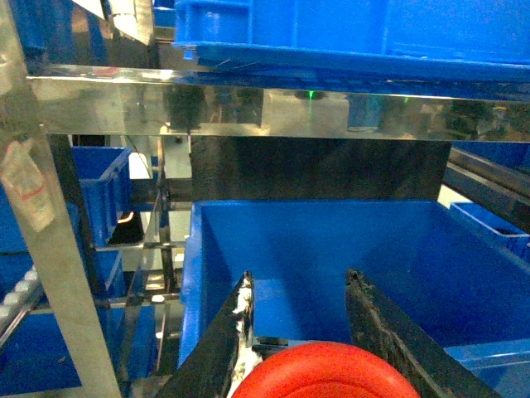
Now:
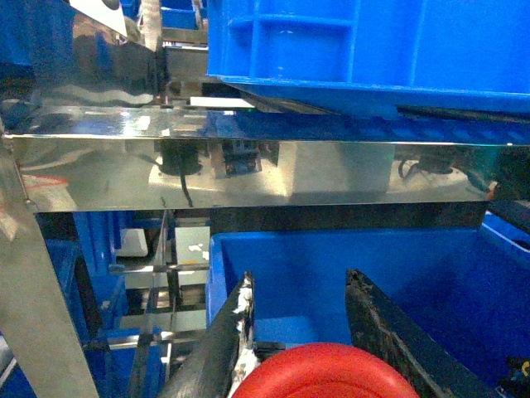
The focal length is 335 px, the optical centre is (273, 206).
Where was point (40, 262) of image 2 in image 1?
[49, 175]
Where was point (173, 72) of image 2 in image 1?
[164, 64]
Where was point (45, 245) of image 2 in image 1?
[53, 162]
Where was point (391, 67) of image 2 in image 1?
[283, 35]
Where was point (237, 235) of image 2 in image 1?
[217, 203]
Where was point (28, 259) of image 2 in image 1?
[41, 173]
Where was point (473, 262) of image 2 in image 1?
[431, 230]
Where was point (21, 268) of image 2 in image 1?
[36, 179]
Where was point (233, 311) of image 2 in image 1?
on the gripper
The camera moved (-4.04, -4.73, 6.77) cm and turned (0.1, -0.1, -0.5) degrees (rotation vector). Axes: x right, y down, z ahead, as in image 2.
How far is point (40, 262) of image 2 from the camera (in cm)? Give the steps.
Same point in image 1: (49, 175)
Lens distortion: small
With the camera's turn undone = (49, 175) rotated by (-0.1, 0.1, 0.5) degrees = (50, 174)
Shift in y = 174 − 262 = -88 px
Pixels from centre = 174 − 206 = -32 px
Depth = (focal length × move down − pixels from centre × move ahead) ÷ shift = (335 × (-4.73) − (-32) × 6.77) ÷ (-88) = (-1584.55 − (-216.64)) ÷ (-88) = -1367.91 ÷ (-88) = 15.5 cm
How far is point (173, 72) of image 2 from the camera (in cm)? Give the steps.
Same point in image 1: (164, 64)
Lens distortion: small
With the camera's turn undone = (164, 64) rotated by (-0.1, 0.1, 0.5) degrees = (166, 64)
Shift in y = 64 − 72 = -8 px, too small to triangulate
Depth by eye ≈ 79.2 cm
